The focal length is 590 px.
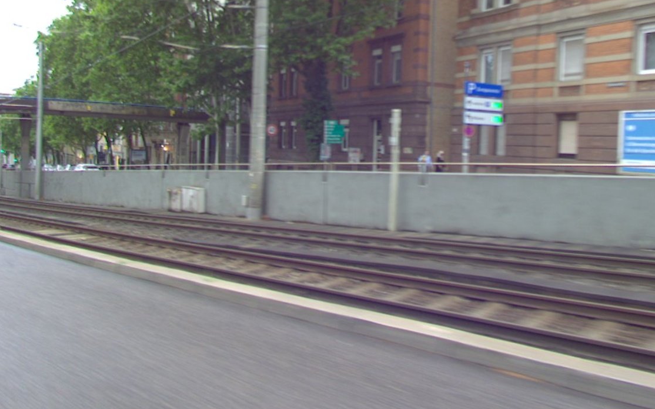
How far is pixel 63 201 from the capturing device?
34.2 m

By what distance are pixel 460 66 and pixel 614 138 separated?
8701 mm

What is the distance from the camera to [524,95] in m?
23.9

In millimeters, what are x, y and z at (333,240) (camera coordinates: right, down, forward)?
(153, 797, 13680)

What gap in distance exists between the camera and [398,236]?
1352 cm

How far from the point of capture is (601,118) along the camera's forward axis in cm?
2087

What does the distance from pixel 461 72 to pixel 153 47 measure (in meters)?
21.7

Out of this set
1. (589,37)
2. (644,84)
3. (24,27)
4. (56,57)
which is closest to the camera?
(24,27)

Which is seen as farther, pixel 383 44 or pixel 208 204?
pixel 383 44

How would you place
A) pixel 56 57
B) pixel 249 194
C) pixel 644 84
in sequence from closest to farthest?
pixel 249 194
pixel 644 84
pixel 56 57

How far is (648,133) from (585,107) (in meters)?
2.62

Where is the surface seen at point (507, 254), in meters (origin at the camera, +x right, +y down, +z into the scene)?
(3.28, 0.89, 10.58)

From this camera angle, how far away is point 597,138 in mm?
21104

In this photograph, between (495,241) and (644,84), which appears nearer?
(495,241)

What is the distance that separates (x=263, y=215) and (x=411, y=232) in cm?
597

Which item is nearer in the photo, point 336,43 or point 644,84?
point 644,84

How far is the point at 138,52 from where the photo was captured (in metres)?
42.6

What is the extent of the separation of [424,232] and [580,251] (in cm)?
417

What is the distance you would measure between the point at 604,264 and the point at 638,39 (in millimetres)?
14015

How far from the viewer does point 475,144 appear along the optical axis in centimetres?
2644

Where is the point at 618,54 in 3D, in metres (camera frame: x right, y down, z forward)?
(10.52, -5.24, 20.33)

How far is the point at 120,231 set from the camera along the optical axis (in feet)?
53.1

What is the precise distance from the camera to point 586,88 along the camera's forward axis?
21502 mm
